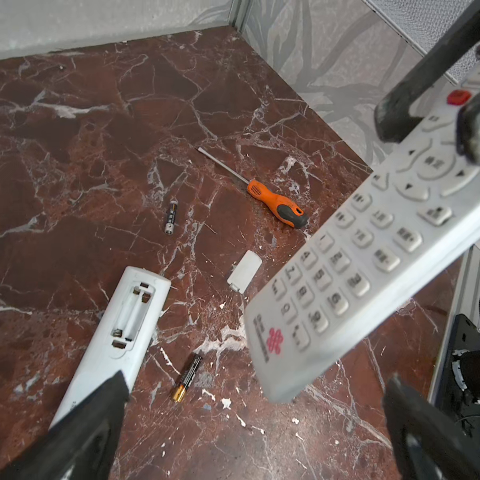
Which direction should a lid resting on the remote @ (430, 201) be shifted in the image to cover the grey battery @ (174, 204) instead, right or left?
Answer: left
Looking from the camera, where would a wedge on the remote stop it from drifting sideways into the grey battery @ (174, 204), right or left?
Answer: left
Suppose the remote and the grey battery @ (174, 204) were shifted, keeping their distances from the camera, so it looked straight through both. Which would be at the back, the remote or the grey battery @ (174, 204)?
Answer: the grey battery
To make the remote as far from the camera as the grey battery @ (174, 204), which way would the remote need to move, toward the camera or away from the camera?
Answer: away from the camera
